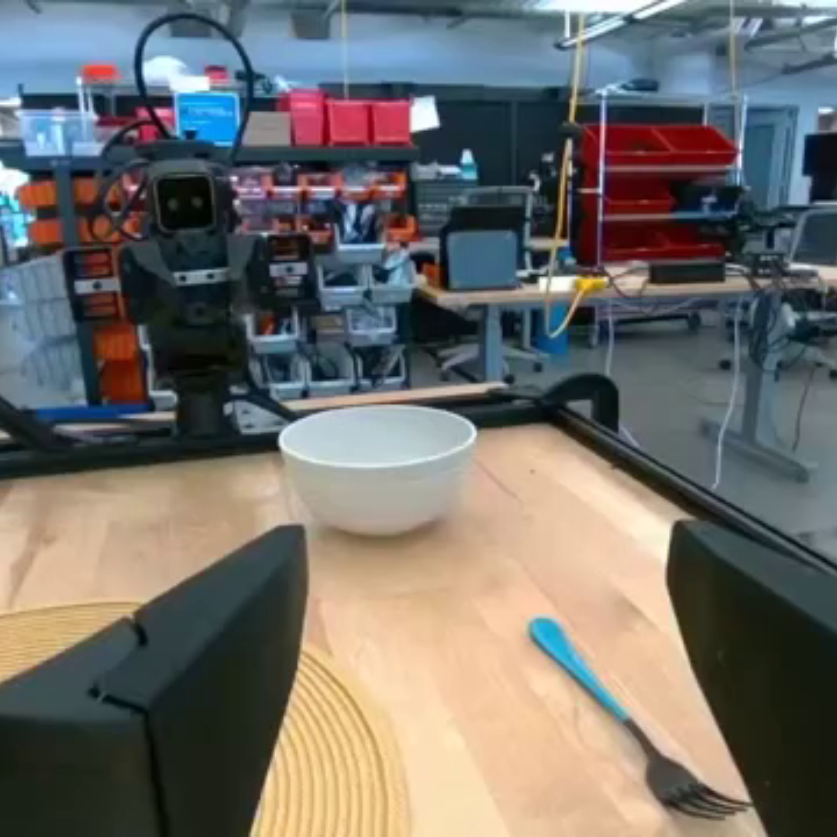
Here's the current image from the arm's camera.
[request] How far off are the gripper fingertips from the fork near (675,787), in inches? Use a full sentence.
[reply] The distance from the fingertips to the fork near (675,787) is 10.6 in.
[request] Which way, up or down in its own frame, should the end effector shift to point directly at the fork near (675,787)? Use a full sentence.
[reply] In the tool frame, pointing straight at the fork near (675,787) requires the gripper to move down.
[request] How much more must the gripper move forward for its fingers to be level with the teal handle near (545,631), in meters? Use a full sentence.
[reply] Measured along the approach axis, the fingertips are short of the teal handle near (545,631) by 0.267 m.
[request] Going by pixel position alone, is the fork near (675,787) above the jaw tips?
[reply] No.
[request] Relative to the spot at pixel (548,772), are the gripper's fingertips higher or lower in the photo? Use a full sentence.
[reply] In the photo, the gripper's fingertips appear higher than the spot at pixel (548,772).
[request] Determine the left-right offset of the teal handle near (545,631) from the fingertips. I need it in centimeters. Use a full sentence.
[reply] Taken left-right from the claw, the teal handle near (545,631) is located 6.5 cm to the right.
